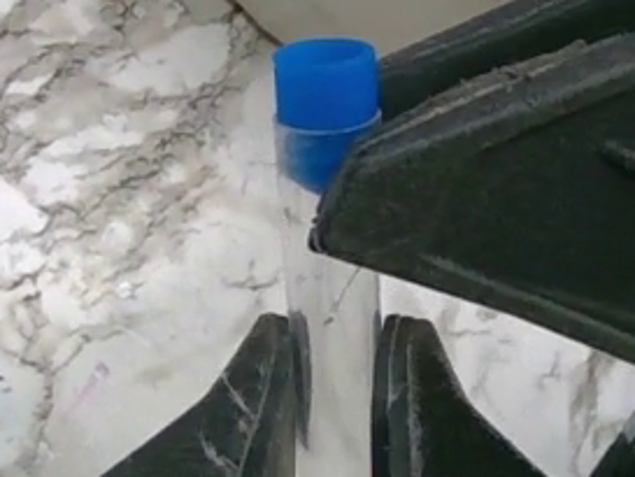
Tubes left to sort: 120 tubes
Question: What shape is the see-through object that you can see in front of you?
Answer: It is a long, narrow cylinder.

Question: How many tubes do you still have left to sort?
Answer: I have 120 tubes left to sort.

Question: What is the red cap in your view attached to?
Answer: The cap is blue, on a clear tube.

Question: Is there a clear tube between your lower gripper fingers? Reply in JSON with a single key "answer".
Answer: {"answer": "yes"}

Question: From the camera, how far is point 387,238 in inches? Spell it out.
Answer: Five inches

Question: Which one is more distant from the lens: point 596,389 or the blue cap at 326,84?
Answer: Point 596,389

